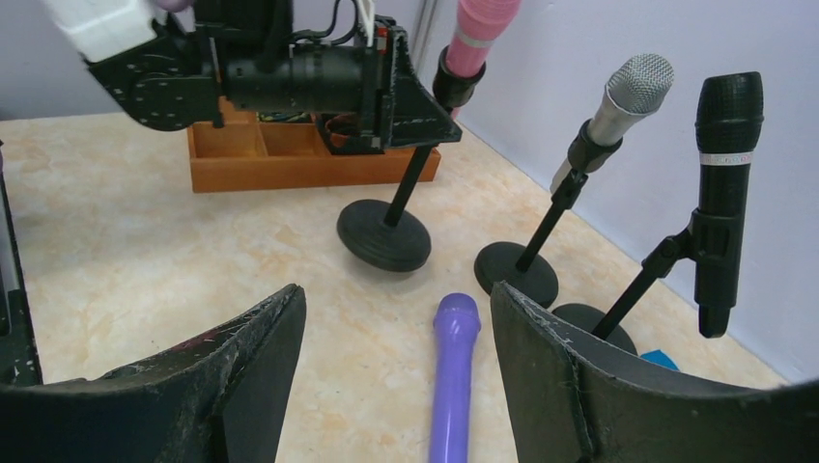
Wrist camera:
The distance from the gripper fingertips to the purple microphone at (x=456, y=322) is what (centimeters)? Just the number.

27.9

